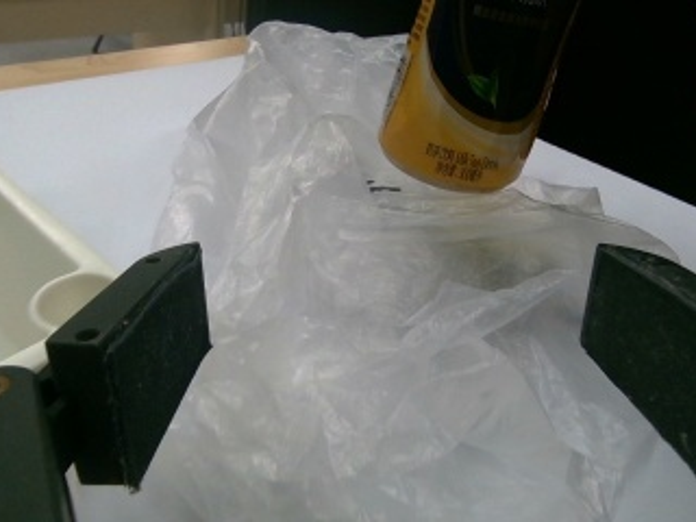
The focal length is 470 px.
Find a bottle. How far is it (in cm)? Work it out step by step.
Position in the image: (477, 66)
Opposite edges: (403, 59), (543, 105)
Size in the image = √((543 - 403)² + (105 - 59)²) = 147 px
True size ≈ 5.1 cm
Distance from the camera = focal length × true size / size in the image = 470 × 5.1 / 147 = 16.3 cm
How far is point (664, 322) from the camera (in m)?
0.081
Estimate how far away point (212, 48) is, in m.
0.508
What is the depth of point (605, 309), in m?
0.096
